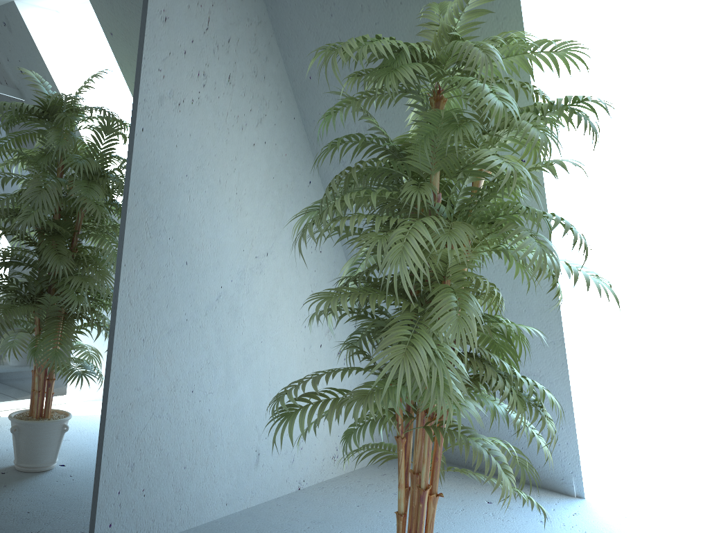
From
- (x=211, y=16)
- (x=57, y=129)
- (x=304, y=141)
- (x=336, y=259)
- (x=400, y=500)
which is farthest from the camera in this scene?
(x=336, y=259)

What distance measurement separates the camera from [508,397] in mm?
1784

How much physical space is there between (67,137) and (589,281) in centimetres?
167

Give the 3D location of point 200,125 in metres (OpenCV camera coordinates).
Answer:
(-0.61, -0.56, 2.43)

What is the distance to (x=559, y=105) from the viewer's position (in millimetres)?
1616

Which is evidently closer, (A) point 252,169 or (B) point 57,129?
(B) point 57,129

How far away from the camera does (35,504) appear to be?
1.99 meters

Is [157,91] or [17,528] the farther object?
[157,91]

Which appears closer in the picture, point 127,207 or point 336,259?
point 127,207

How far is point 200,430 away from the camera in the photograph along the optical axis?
253cm

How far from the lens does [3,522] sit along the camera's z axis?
1.91m

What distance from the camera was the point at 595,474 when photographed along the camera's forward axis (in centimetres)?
353

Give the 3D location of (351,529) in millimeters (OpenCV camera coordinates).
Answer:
(-17, 1136, 2661)

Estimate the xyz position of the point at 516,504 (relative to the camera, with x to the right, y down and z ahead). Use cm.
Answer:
(83, 123, 317)

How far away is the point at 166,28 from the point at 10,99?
659 millimetres

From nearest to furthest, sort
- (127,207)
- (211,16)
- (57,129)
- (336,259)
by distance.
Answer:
(57,129)
(127,207)
(211,16)
(336,259)

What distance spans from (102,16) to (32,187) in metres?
0.64

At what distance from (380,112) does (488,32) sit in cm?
60

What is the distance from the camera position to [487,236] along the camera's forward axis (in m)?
1.81

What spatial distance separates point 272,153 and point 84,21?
957mm

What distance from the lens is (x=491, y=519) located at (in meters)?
2.93

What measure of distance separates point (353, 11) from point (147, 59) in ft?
2.75

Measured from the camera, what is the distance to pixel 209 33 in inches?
95.9
